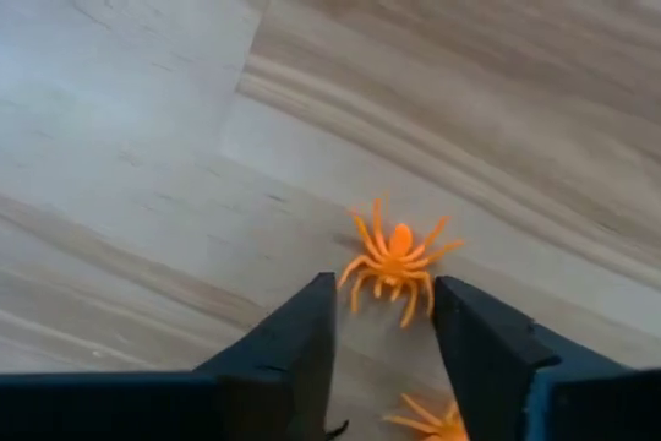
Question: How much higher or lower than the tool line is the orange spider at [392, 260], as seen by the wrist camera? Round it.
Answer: Up: 1 centimeter

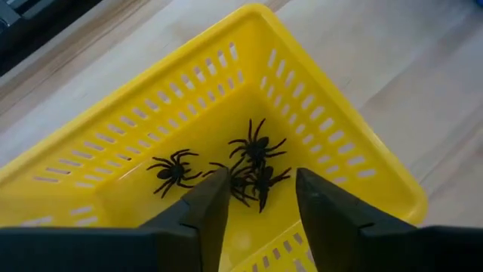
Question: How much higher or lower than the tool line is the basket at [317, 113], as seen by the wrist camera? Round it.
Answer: Up: 3 centimeters

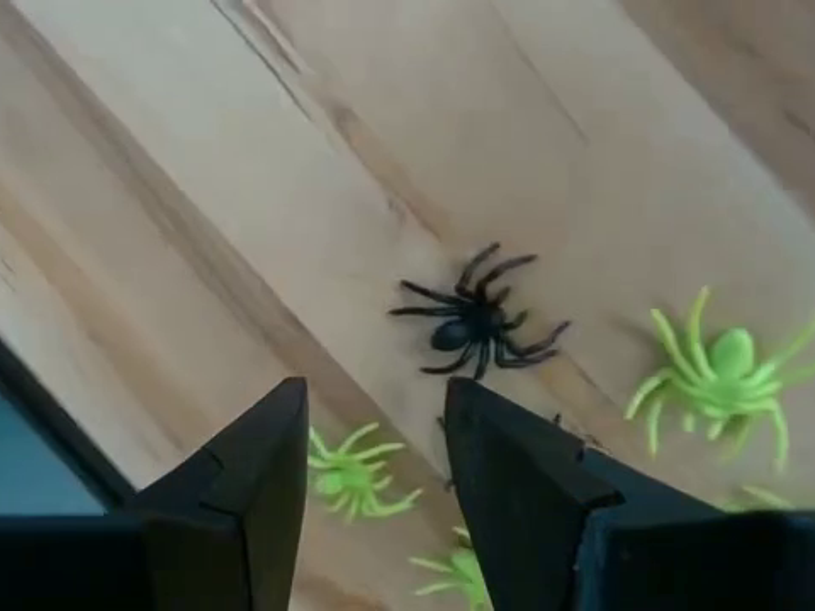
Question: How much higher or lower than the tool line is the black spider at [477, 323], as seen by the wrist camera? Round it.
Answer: Up: 1 centimeter

